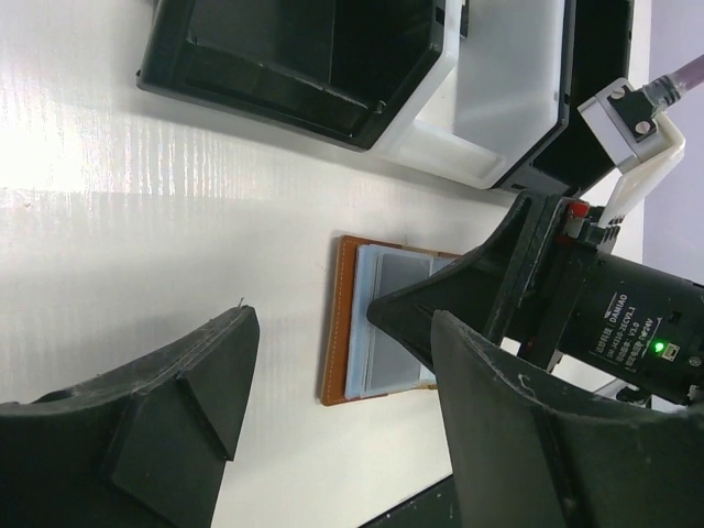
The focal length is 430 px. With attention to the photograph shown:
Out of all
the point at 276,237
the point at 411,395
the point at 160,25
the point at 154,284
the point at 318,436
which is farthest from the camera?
the point at 411,395

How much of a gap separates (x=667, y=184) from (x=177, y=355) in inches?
29.66

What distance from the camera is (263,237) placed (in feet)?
0.769

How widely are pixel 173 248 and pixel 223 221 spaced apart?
0.029 m

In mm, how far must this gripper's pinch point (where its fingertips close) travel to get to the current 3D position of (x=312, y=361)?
119

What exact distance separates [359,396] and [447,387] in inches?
6.30

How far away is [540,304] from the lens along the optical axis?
0.206m

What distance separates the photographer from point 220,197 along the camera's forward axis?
21.8 cm

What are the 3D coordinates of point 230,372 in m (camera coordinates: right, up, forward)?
(-0.035, -0.028, 0.117)

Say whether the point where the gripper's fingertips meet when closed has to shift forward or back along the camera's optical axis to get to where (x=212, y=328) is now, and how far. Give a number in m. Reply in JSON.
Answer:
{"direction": "back", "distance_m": 0.032}

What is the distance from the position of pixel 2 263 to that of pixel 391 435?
24.7cm

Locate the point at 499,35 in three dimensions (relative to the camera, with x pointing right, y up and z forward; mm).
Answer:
(105, 170, 312)

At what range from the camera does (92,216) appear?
182 millimetres

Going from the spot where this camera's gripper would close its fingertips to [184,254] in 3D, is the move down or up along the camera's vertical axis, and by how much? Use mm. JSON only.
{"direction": "up", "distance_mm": 23}

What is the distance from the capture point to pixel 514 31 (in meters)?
0.303

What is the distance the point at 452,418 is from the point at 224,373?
2.42 inches

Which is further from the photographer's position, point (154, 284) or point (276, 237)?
point (276, 237)

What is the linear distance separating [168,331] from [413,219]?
0.180 metres

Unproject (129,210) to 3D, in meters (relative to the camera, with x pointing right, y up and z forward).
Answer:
(-0.102, 0.026, 0.191)

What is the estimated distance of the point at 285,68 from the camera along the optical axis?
188 millimetres

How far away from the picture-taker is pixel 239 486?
0.761 ft

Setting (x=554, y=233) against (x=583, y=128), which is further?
(x=583, y=128)

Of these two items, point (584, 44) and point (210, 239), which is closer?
point (210, 239)

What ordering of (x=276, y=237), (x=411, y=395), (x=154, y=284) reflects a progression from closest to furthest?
1. (x=154, y=284)
2. (x=276, y=237)
3. (x=411, y=395)

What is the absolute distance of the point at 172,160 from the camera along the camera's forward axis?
0.661 feet

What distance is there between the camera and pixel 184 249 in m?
0.207

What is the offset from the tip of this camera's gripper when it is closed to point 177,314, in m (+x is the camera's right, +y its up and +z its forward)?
(-0.082, -0.006, 0.057)
